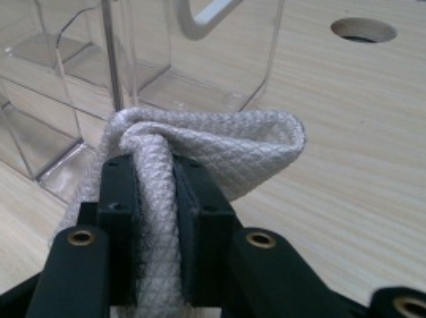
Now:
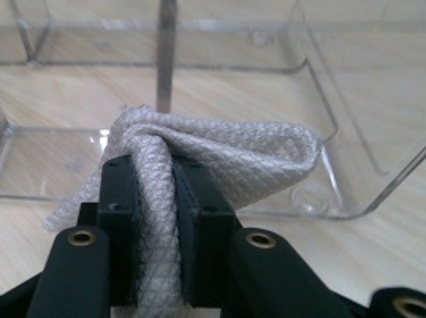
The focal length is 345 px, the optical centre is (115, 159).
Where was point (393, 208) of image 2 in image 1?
hidden
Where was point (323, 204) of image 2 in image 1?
hidden
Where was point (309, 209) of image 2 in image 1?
hidden
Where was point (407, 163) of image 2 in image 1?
hidden
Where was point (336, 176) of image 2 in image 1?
hidden
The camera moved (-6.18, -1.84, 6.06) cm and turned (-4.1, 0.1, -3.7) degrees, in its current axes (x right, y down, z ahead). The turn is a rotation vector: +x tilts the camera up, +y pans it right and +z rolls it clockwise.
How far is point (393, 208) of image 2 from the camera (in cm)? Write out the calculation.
Match in image 1: hidden, so can't triangulate
Depth ≈ 13.8 cm
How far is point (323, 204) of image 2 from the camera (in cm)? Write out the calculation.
Match in image 1: hidden, so can't triangulate
Depth ≈ 14.1 cm
